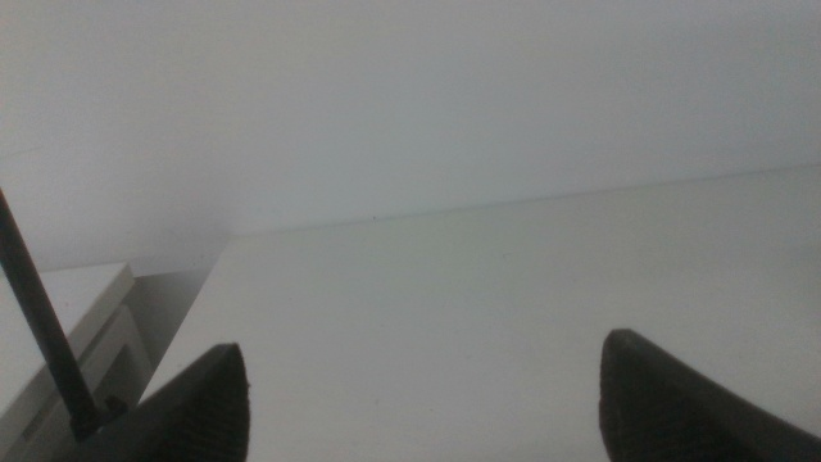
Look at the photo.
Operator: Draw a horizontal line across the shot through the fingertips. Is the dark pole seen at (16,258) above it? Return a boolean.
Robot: True.
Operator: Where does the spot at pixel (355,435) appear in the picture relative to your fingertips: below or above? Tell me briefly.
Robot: In the picture, the spot at pixel (355,435) is below the fingertips.
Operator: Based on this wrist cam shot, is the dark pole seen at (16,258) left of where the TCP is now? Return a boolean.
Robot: true
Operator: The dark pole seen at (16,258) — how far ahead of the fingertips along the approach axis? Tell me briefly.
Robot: 28.5 centimetres more.
